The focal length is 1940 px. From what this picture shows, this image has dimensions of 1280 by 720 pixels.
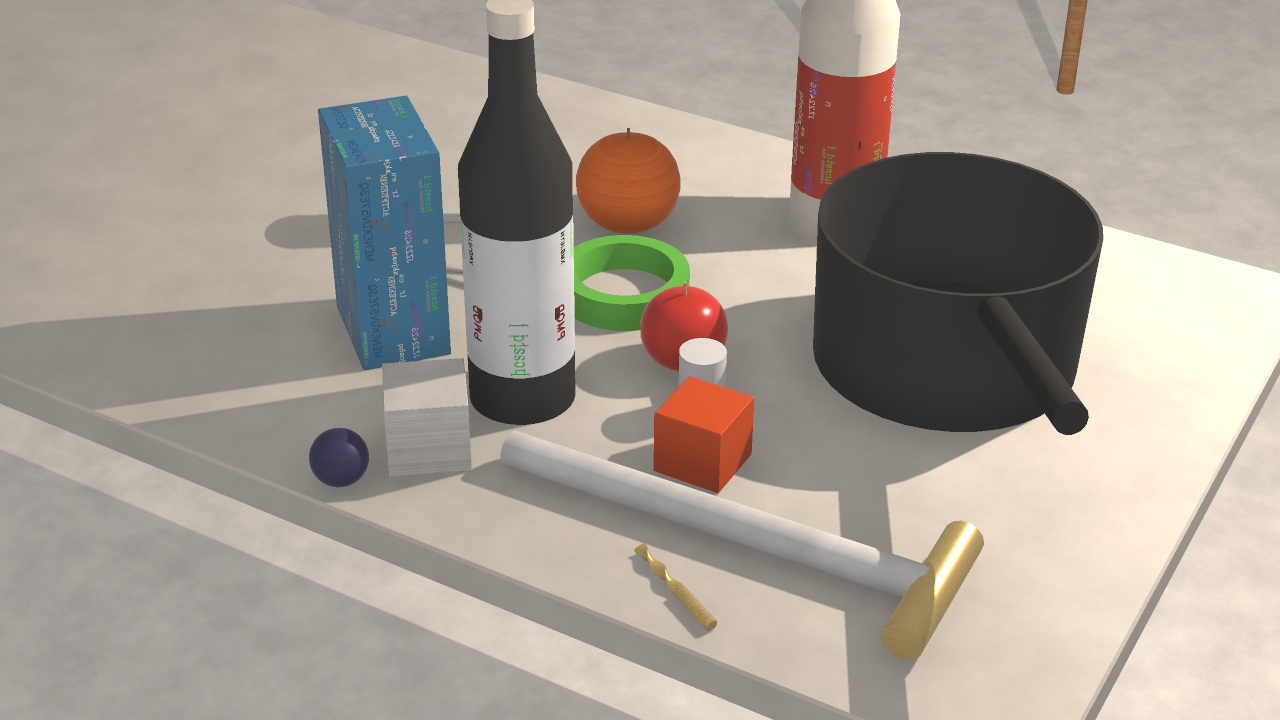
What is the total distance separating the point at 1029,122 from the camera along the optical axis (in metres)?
3.040

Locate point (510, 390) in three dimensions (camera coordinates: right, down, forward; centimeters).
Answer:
(-9.0, 2.1, 134.4)

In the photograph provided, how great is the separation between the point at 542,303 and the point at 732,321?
0.697 ft

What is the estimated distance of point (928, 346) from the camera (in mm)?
1319

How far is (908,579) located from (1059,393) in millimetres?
149

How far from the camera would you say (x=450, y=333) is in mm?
1454

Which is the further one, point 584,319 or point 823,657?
point 584,319

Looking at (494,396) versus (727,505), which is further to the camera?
(494,396)

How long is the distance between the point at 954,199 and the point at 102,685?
41.65 inches

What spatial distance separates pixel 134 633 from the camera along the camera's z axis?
2065mm

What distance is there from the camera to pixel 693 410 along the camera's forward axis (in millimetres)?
1292

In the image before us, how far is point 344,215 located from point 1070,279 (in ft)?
1.650

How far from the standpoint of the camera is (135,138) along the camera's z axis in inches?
67.02

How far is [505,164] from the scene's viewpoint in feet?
4.104

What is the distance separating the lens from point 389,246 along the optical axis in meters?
1.362

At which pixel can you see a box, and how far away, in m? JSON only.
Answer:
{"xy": [386, 230], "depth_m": 1.354}

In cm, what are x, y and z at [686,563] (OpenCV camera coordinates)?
(3.0, 13.0, 124.0)

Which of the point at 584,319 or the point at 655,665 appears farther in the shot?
the point at 584,319
